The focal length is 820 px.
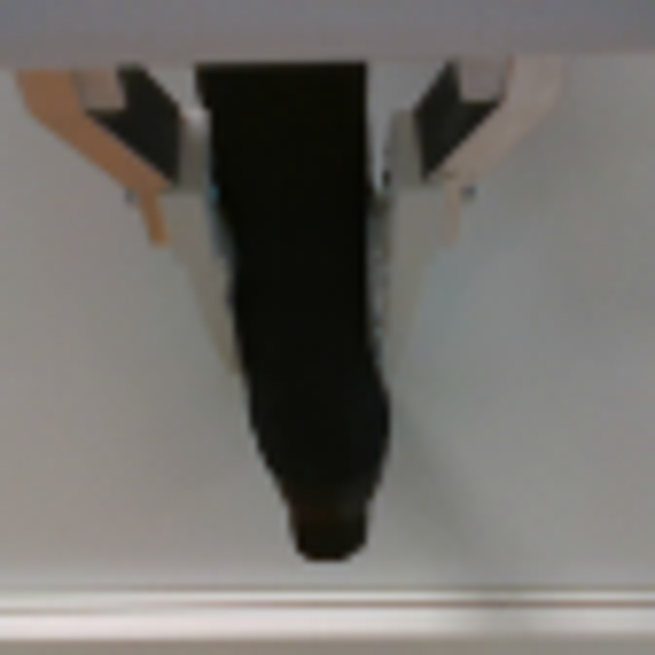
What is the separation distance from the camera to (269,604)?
1.475 feet

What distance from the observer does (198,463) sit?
1.360 ft

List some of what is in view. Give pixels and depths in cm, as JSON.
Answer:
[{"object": "door", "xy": [526, 370], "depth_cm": 39.8}]

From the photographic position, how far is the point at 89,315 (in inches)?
14.68

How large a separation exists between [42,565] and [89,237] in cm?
18.9

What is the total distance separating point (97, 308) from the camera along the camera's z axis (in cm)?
37.1

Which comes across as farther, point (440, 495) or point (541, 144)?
point (440, 495)

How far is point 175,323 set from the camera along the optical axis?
0.38 meters

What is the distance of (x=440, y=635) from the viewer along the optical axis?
44.6 centimetres

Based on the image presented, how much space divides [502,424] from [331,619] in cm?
14.4

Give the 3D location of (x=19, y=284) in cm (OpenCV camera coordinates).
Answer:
(-13.9, -1.9, 36.3)

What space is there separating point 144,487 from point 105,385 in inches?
2.47

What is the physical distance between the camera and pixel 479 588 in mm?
465

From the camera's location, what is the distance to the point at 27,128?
0.33 metres

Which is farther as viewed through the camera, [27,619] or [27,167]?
[27,619]

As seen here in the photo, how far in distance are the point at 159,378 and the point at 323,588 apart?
15.6 centimetres

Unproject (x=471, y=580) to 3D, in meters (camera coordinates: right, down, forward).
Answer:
(0.076, 0.142, 0.462)
